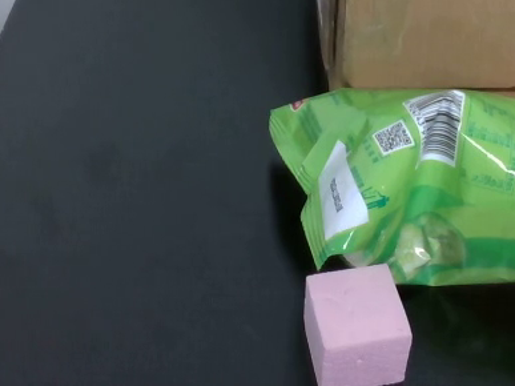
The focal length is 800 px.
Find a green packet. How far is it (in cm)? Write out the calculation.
Position in the image: (450, 187)
Endpoints: (498, 281), (500, 96)
Span in the image = √((500 − 498)² + (281 − 96)²) = 185 px
Physical span ≈ 8.4 cm
Distance = focal length × physical span / span in the image = 800 × 8.4 / 185 = 36.3 cm
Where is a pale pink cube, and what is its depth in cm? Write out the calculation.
Position in the image: (354, 320)
Endpoints: (308, 337), (406, 320)
Span in the image = √((406 − 308)² + (337 − 320)²) = 99 px
Physical span ≈ 4.2 cm
Distance = focal length × physical span / span in the image = 800 × 4.2 / 99 = 33.9 cm
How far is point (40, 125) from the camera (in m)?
0.46
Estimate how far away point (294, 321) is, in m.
0.36
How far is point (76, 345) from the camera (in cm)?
35.4
